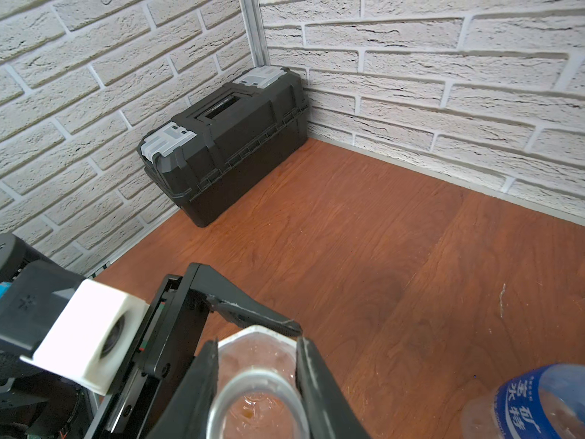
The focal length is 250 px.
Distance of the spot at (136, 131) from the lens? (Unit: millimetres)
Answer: ~538 mm
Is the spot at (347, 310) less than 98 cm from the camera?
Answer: yep
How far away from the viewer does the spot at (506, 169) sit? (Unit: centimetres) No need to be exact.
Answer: ~49 cm
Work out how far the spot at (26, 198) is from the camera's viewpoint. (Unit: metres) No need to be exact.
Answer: ~0.43 m
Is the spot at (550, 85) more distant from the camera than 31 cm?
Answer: yep
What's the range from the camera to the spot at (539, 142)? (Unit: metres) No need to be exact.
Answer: ~0.44 m
